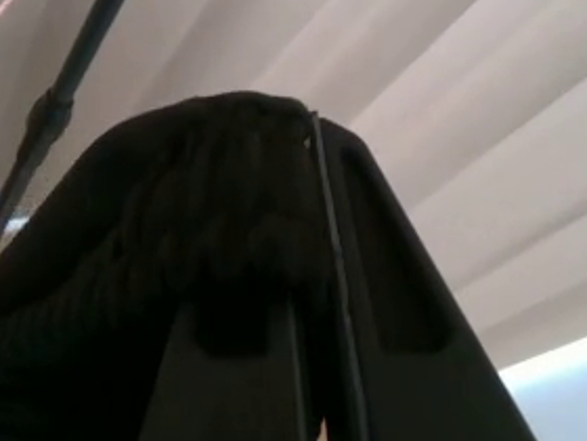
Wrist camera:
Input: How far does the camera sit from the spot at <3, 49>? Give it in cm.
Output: around 107.5 cm
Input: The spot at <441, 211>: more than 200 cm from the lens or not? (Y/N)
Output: N
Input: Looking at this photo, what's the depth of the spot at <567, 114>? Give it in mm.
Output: around 943 mm
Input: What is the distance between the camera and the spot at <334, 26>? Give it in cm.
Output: around 91.8 cm
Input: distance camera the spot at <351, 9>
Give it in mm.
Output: around 896 mm
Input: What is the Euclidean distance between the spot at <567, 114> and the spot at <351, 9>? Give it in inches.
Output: around 12.8 in
